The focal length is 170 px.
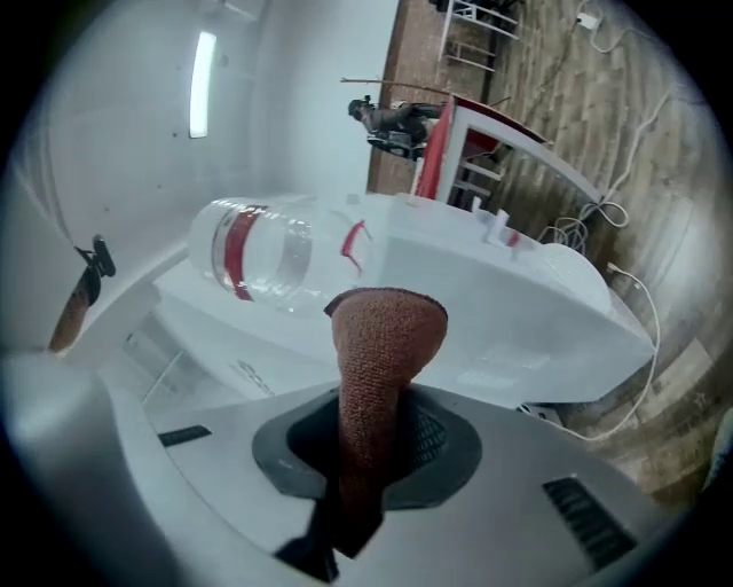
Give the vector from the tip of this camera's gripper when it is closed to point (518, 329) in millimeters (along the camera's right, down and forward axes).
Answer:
(177, -14, 56)

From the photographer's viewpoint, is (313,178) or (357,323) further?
(313,178)

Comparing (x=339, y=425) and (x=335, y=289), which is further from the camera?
(x=335, y=289)

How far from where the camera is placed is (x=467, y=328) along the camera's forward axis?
0.585ft

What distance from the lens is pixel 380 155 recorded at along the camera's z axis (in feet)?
6.411

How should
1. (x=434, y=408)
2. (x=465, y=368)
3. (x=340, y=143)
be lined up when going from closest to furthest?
(x=434, y=408)
(x=465, y=368)
(x=340, y=143)

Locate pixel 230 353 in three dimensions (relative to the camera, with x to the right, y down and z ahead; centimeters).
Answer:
(-75.6, 31.4, 75.7)

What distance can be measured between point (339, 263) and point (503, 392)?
396 millimetres

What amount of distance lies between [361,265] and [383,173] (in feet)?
8.013

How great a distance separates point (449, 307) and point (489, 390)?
0.243 meters

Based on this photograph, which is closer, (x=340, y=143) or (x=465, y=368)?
(x=465, y=368)

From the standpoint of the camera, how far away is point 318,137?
1819mm

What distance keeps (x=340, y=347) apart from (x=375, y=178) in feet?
8.676

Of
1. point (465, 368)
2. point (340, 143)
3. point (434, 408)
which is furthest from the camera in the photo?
point (340, 143)

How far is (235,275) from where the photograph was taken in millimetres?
287

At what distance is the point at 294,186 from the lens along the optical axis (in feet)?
7.308

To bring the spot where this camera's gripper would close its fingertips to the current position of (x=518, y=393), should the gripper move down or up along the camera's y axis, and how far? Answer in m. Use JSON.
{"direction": "down", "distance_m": 0.148}

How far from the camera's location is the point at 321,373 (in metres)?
0.585

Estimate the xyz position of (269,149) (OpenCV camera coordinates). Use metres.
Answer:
(-1.544, -2.223, 1.944)

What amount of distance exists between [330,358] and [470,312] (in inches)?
18.02

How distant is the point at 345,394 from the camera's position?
80mm

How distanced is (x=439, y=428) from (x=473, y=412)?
0.061 feet

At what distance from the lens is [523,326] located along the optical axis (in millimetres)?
157

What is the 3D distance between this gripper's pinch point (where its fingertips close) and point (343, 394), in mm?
27

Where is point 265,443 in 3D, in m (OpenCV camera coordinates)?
(-0.035, 0.049, 0.041)

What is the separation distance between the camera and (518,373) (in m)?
0.216

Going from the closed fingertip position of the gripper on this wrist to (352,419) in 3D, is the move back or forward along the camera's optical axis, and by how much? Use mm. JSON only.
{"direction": "back", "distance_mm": 32}
